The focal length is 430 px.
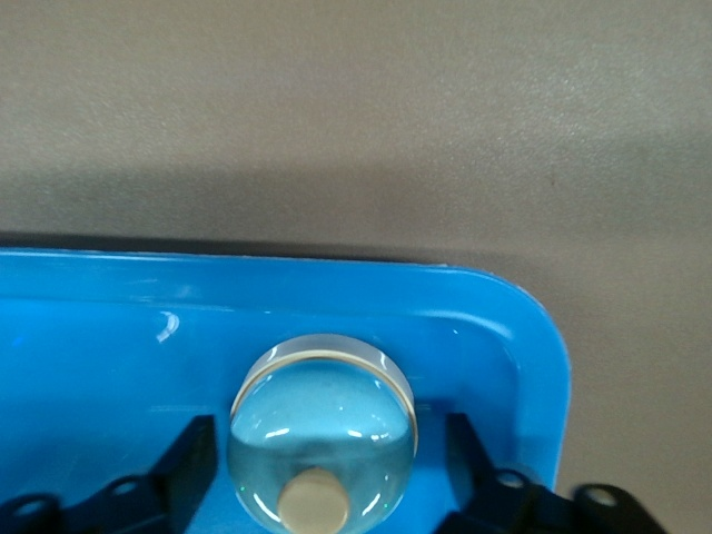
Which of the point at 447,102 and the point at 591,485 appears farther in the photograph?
the point at 447,102

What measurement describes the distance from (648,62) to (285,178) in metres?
0.12

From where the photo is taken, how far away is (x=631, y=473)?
0.16m

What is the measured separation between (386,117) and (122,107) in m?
0.08

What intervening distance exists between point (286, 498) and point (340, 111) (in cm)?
11.2

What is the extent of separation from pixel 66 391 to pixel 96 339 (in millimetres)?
25

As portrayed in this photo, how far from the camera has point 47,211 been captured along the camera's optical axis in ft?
0.47

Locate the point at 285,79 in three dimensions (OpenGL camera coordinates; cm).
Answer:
(-2.2, 5.8, -13.1)

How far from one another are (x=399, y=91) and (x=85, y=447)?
0.565 ft

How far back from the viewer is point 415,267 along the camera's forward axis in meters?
0.11

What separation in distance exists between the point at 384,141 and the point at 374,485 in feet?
0.34

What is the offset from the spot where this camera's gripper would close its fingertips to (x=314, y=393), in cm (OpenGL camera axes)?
(-0.2, 2.4, 4.0)

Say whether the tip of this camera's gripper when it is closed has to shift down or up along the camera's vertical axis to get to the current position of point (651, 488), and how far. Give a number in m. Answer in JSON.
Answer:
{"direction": "down", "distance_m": 0.024}

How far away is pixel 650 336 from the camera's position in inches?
5.80

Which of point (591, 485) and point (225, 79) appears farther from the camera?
point (225, 79)

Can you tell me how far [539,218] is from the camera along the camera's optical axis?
0.14m

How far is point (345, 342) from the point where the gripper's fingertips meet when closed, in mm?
41

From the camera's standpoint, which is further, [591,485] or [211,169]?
[211,169]

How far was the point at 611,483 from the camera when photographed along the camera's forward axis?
0.529 ft

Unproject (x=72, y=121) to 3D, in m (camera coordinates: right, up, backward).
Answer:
(-0.091, 0.047, -0.136)

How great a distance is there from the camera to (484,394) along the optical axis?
0.14 m

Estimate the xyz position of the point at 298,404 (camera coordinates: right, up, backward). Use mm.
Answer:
(-17, -39, -123)

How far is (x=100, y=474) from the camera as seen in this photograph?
0.17 metres

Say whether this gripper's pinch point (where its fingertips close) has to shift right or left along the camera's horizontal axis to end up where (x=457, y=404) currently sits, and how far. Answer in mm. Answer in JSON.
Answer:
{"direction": "right", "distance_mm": 45}

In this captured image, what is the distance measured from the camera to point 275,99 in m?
0.13
